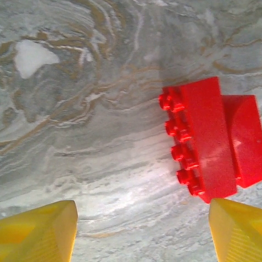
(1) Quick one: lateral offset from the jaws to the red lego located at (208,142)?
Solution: right: 3.3 cm
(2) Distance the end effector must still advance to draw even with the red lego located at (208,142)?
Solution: 2.6 cm
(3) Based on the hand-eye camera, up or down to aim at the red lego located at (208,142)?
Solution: up
